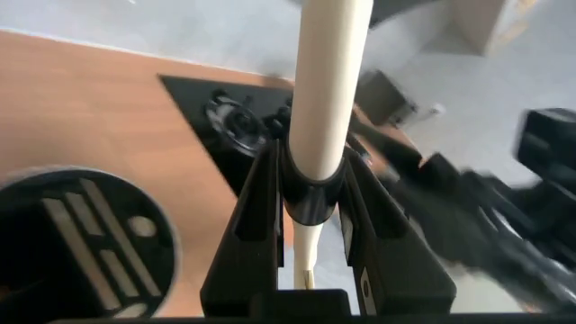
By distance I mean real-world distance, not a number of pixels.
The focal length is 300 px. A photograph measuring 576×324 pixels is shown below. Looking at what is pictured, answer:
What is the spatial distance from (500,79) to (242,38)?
4.801ft

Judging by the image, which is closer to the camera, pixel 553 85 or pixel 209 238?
pixel 209 238

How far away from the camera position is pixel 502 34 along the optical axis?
133.9cm

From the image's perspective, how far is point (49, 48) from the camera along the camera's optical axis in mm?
534

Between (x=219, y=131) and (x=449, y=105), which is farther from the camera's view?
(x=449, y=105)

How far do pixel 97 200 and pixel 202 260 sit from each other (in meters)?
0.255

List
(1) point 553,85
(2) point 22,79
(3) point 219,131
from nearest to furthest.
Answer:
(2) point 22,79, (3) point 219,131, (1) point 553,85

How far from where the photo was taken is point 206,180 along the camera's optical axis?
586 mm

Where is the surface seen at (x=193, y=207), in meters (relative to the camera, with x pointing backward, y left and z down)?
(-0.526, 0.168, 0.072)

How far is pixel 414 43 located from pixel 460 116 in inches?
19.63

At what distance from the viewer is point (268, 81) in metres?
1.069

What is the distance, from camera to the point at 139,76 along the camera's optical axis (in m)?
0.650

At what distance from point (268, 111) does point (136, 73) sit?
0.393 metres

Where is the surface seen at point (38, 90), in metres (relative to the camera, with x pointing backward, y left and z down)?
(-0.465, 0.399, -0.123)

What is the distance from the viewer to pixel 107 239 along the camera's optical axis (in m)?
0.235

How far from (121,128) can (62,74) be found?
13.9cm

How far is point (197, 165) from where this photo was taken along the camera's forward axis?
1.951 ft

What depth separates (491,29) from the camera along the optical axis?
47.56 inches

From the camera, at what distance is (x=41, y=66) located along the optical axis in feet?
1.636

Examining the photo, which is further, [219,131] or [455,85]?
[455,85]

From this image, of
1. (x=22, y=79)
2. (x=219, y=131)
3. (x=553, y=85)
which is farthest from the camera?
(x=553, y=85)

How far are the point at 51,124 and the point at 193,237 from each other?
279mm

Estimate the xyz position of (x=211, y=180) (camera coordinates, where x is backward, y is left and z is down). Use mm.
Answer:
(-594, 152, 27)
